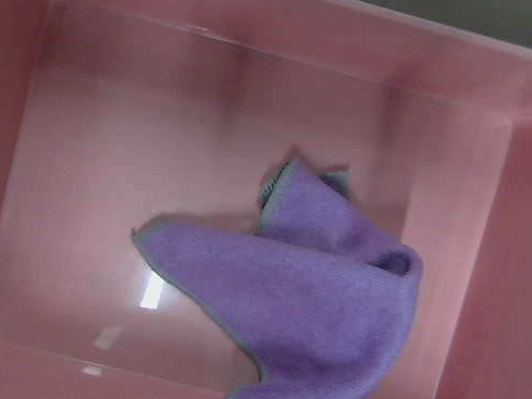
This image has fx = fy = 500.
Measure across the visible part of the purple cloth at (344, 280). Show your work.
Real span ≈ 12.4 cm
Opposite edges: (228, 333), (411, 250)
Apparent span = √((411 − 228)² + (333 − 250)²) = 201 px
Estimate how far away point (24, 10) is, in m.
0.278
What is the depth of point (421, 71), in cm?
27.8
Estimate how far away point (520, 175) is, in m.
0.306
